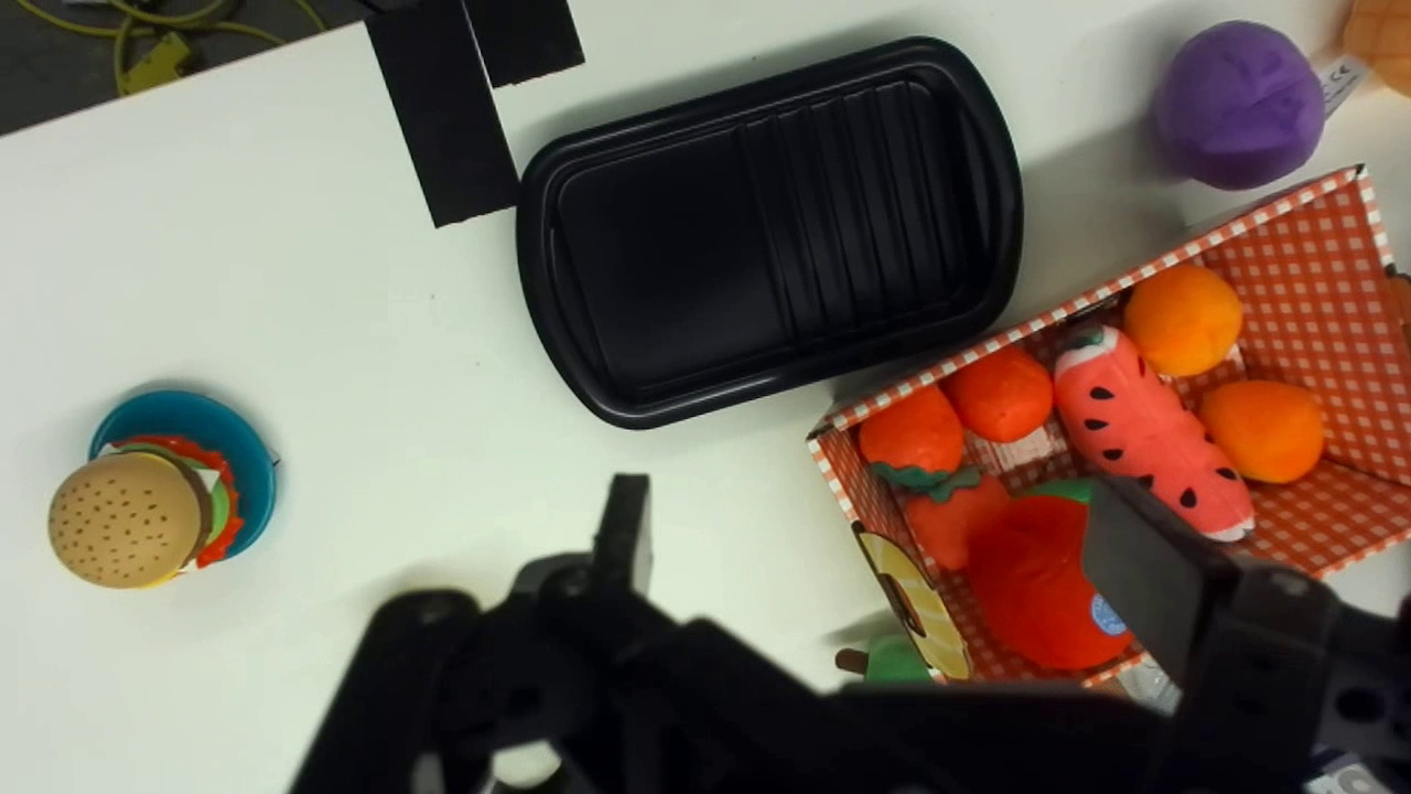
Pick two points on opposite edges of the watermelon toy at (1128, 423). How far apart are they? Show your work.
Physical span ≈ 12.3 cm
Edges: (1067, 352), (1229, 541)
Apparent span = √((1229 - 1067)² + (541 - 352)²) = 249 px
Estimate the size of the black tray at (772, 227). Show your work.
Physical span ≈ 26.0 cm
Edges: (528, 306), (1016, 166)
Apparent span = √((1016 - 528)² + (306 - 166)²) = 508 px
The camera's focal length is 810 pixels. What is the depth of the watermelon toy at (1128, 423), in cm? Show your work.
Distance = focal length · physical span / apparent span = 810 · 12.3 / 249 = 40.0 cm
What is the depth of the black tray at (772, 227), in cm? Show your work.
Distance = focal length · physical span / apparent span = 810 · 26.0 / 508 = 41.5 cm
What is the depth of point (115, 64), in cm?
111.3
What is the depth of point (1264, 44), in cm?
37.8
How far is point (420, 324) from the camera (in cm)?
44.1
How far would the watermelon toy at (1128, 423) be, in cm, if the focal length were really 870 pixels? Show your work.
Distance = focal length · physical span / apparent span = 870 · 12.3 / 249 = 43.0 cm
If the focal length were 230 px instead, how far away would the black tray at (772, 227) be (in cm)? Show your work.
Distance = focal length · physical span / apparent span = 230 · 26.0 / 508 = 11.8 cm
